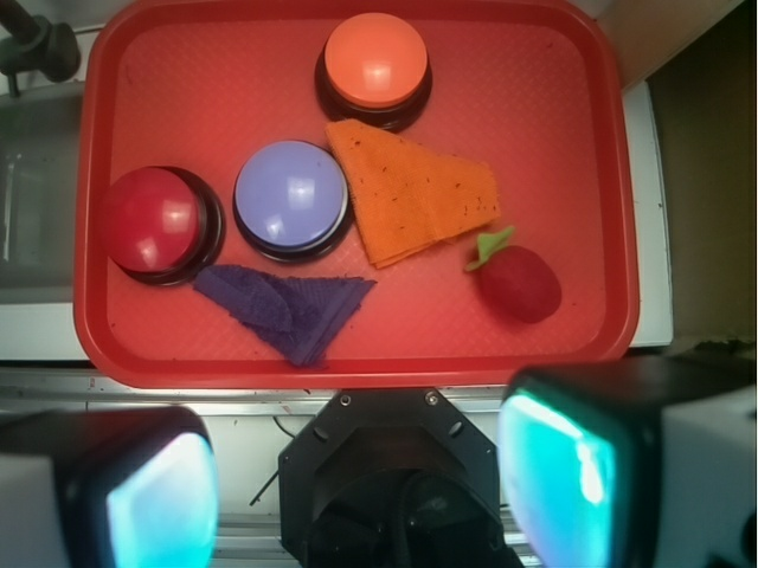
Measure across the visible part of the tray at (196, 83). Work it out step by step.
Actual size ≈ 42.4 cm
Edge pixels: (78, 194), (630, 194)
Apparent size = 630 - 78 = 552 px
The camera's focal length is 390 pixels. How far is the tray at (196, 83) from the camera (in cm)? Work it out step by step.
Depth = focal length · actual size / apparent size = 390 · 42.4 / 552 = 30.0 cm
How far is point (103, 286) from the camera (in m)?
0.293
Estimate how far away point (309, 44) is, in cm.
30.8
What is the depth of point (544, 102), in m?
0.307
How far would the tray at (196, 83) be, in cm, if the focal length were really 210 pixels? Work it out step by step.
Depth = focal length · actual size / apparent size = 210 · 42.4 / 552 = 16.1 cm
